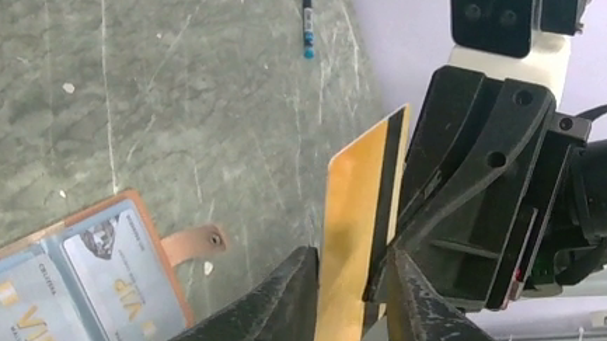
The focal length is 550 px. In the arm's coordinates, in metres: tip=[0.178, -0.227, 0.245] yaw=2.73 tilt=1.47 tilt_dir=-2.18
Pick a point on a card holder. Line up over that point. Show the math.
Card holder: pixel (87, 285)
Where the gripper would land: (336, 268)
Offset right in the image ≈ 0.069 m, ignoring height (the point only appears left of the landing spot because of the viewpoint)
Offset up in the image ≈ 0.043 m, ignoring height (the point only appears below the landing spot because of the viewpoint)
Image right, in the arm's axes = (cos(yaw), sin(yaw)) = (cos(2.73), sin(2.73)) = (-0.916, 0.400)
Image up, in the arm's axes = (-sin(yaw), cos(yaw)) = (-0.400, -0.916)
Move = offset right × image right + offset up × image up = 0.069 × (-0.916, 0.400) + 0.043 × (-0.400, -0.916) = (-0.080, -0.012) m
Goal = tip + move = (0.178, -0.227) + (-0.080, -0.012) = (0.098, -0.239) m
Distance to move = √((-0.080)² + (-0.012)²) = 0.081 m
Lined up before moving (within 0.02 m)? 0.081 ≥ 0.02, so no
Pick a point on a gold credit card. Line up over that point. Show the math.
Gold credit card: pixel (367, 170)
Where the gripper would land: (336, 268)
Offset right in the image ≈ -0.006 m, ignoring height (the point only appears right of the landing spot because of the viewpoint)
Offset up in the image ≈ 0.025 m
Image right, in the arm's axes = (cos(yaw), sin(yaw)) = (cos(2.73), sin(2.73)) = (-0.916, 0.400)
Image up, in the arm's axes = (-sin(yaw), cos(yaw)) = (-0.400, -0.916)
Move = offset right × image right + offset up × image up = -0.006 × (-0.916, 0.400) + 0.025 × (-0.400, -0.916) = (-0.005, -0.025) m
Goal = tip + move = (0.178, -0.227) + (-0.005, -0.025) = (0.173, -0.252) m
Distance to move = √((-0.005)² + (-0.025)²) = 0.025 m
Lined up before moving (within 0.02 m)? 0.025 ≥ 0.02, so no
